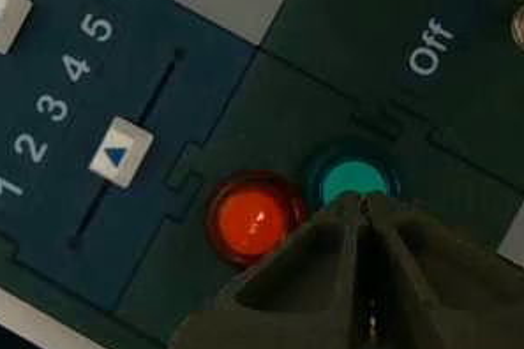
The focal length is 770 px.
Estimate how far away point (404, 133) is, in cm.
25.1
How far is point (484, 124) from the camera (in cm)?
25.1
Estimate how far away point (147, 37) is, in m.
0.253
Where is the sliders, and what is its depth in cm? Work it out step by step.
Position in the image: (119, 155)
Edges: (106, 180), (135, 123)
Size in pixels = √((135 − 106)² + (180 − 123)²) = 64 px
Actual size ≈ 2.0 cm
Depth = focal length × actual size / size in pixels = 770 × 2.0 / 64 = 24.1 cm
